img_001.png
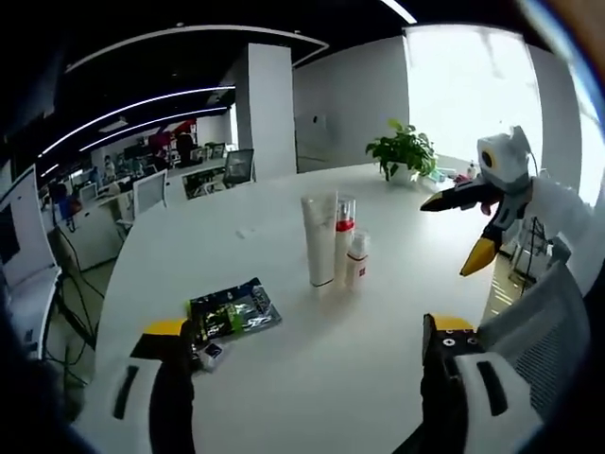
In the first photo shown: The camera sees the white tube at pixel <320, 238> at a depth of 0.29 m.
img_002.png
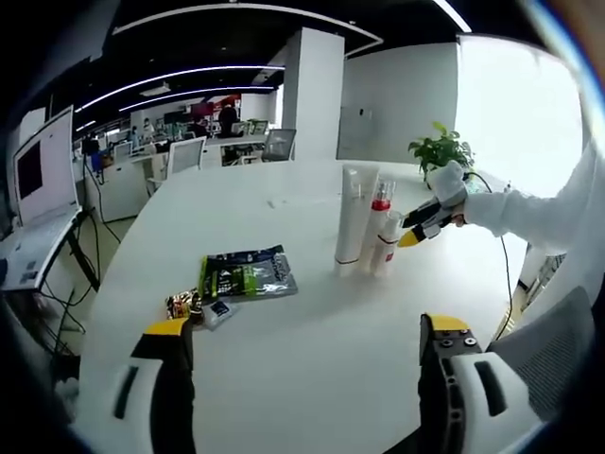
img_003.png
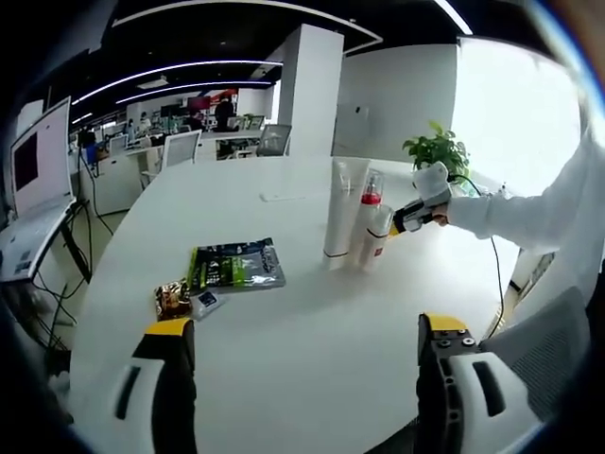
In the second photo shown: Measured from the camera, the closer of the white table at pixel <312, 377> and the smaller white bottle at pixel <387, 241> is the white table.
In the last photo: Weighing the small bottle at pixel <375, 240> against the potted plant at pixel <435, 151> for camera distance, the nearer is the small bottle.
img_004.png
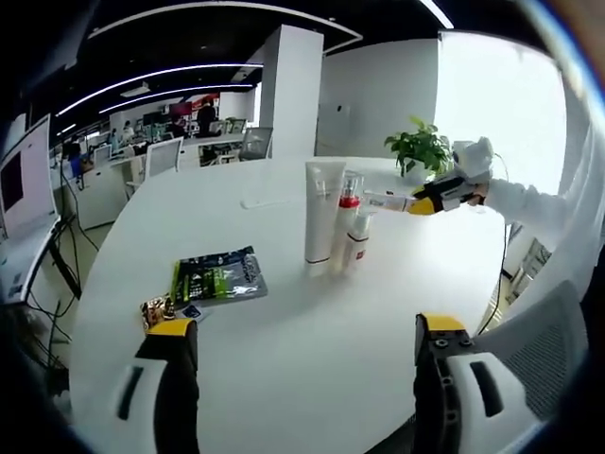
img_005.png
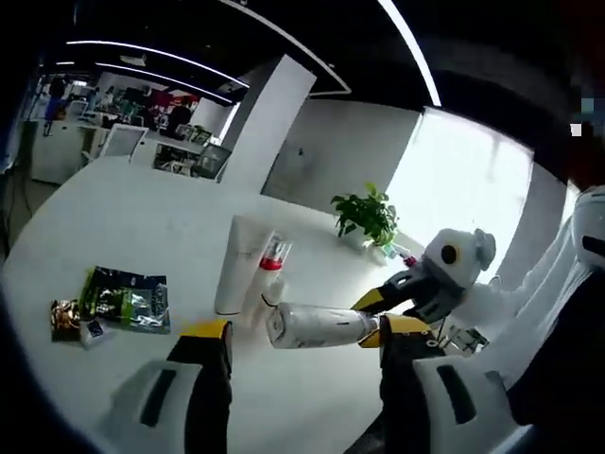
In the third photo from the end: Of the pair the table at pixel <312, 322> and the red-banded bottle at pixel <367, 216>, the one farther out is the red-banded bottle.
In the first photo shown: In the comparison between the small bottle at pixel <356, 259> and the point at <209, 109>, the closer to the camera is the small bottle at pixel <356, 259>.
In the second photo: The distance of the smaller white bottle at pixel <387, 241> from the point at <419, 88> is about 3.04 m.
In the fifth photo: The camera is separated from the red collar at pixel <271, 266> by 0.27 m.
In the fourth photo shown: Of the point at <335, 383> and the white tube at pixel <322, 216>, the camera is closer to the point at <335, 383>.
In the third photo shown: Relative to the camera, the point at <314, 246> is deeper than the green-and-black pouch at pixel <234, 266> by 0.07 m.
